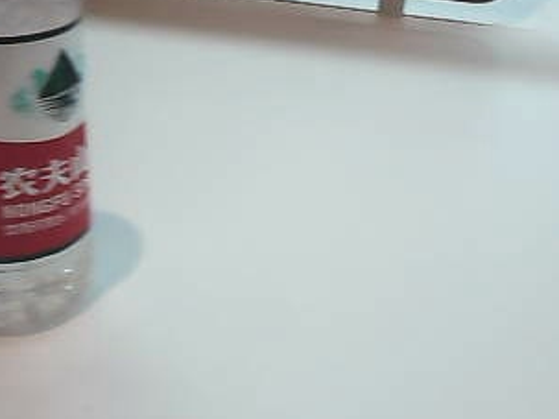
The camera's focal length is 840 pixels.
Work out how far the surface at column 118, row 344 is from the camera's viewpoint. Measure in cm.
34.8 cm
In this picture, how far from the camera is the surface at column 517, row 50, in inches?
26.3 in
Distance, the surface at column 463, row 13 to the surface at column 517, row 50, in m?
0.092 m
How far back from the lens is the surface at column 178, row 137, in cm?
50.6 cm
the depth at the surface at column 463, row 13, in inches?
29.2 in
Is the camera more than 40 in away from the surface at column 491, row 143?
nope
